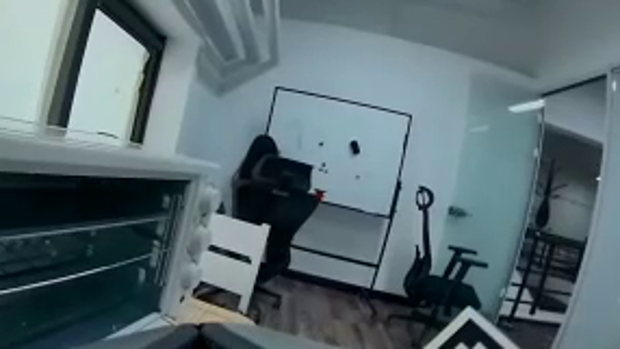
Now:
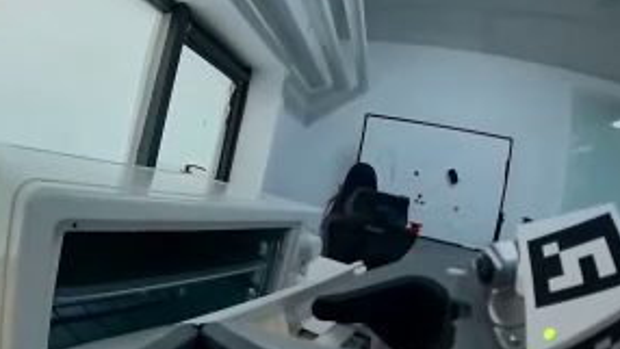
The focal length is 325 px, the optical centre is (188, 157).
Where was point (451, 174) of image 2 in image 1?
[354, 145]
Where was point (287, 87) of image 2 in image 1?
[200, 58]
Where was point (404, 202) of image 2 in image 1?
[307, 169]
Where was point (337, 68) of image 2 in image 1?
[249, 41]
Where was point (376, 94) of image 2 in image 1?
[286, 68]
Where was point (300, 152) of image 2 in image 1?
[211, 122]
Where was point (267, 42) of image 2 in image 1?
[183, 11]
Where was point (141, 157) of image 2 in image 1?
[52, 118]
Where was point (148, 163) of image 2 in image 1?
[59, 124]
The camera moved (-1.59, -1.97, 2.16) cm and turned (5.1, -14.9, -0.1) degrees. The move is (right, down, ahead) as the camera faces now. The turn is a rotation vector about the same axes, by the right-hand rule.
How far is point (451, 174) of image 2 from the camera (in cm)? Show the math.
In image 1: (354, 145)
Lens distortion: too large to triangulate
Depth by eye ≈ 213.6 cm
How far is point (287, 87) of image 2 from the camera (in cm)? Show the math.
In image 1: (200, 58)
Lens distortion: small
With the camera's turn undone = (200, 58) rotated by (-5.1, 14.9, 0.1) degrees = (286, 85)
Parallax in y = 85 − 87 = -2 px, too small to triangulate
Depth by eye ≈ 236.2 cm
